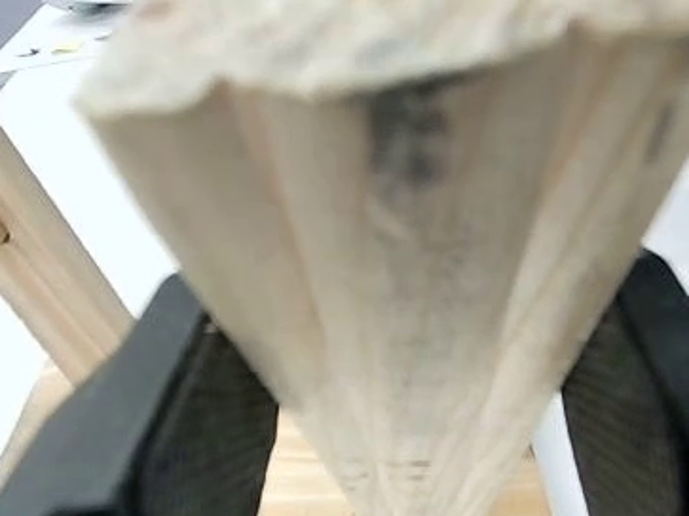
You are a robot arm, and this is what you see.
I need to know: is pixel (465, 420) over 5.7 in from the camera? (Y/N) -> N
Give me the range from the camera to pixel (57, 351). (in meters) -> Pixel (57, 351) sits about 0.229 m away.
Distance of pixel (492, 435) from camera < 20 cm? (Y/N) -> Y
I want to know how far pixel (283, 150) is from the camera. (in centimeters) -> Close to 4.6 cm.
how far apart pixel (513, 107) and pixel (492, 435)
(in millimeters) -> My estimate is 62 mm.
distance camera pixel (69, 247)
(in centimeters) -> Pixel (69, 247) sits about 20.1 cm away.
